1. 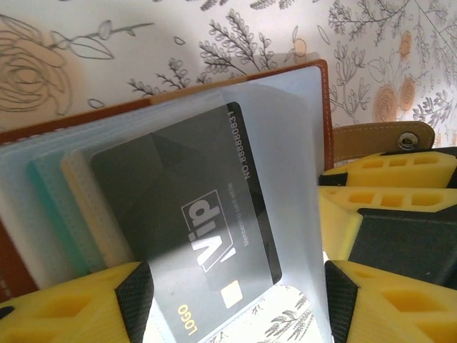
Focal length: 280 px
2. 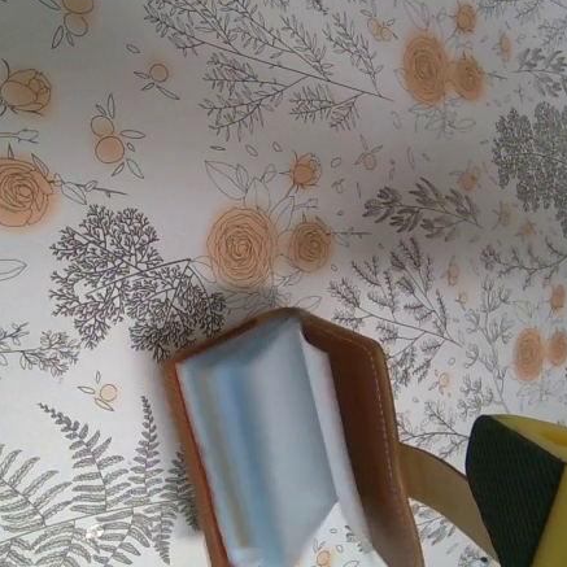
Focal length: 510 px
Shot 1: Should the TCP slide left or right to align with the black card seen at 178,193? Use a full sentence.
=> The side of the gripper that the black card seen at 178,193 is on is the left.
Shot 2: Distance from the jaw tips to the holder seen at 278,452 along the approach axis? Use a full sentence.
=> Depth-wise, along the approach, the holder seen at 278,452 lies in front of the fingers by 78mm.
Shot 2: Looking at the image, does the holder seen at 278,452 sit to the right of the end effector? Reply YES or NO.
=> YES
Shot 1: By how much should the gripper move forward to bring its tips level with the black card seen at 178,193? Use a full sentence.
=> Along the tool axis, the black card seen at 178,193 sits beyond the tool tip by 14mm.
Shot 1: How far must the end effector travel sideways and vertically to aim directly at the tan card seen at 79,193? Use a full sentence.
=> For a straight-on approach to the tan card seen at 79,193, shift the end effector 44mm left and 32mm up.
